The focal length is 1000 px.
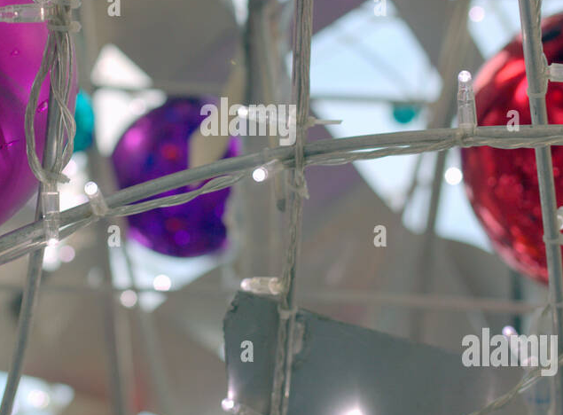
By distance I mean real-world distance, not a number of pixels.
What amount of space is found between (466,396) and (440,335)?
312 cm

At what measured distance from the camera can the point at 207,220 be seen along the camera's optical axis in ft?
16.4

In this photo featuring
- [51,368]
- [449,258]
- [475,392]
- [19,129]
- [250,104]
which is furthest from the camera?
[51,368]

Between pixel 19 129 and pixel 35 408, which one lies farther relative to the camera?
pixel 35 408

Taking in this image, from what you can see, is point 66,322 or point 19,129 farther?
point 66,322

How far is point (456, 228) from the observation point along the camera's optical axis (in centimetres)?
713

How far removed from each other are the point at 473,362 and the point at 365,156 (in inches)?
37.2

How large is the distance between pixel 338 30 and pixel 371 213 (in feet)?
4.76

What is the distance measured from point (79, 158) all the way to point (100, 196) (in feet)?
13.8

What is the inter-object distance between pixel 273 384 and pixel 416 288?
118 inches

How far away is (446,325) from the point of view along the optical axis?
6042 mm

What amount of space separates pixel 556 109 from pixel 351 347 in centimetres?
91

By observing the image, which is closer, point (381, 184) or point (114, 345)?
point (114, 345)

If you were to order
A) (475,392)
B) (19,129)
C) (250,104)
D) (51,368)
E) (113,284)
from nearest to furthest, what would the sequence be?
(19,129)
(475,392)
(250,104)
(113,284)
(51,368)

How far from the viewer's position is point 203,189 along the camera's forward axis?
217 cm

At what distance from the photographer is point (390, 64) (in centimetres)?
750

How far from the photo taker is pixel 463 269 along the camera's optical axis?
6362mm

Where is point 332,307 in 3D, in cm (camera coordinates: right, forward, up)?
(34, 673, -66)

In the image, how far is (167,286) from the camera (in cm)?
587

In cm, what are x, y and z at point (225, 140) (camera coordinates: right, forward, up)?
(-24, 434, 29)

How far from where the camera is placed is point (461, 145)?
2.10 m

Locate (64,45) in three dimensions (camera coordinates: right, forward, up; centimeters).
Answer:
(-44, 198, 33)

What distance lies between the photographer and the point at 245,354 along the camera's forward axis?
2.60m
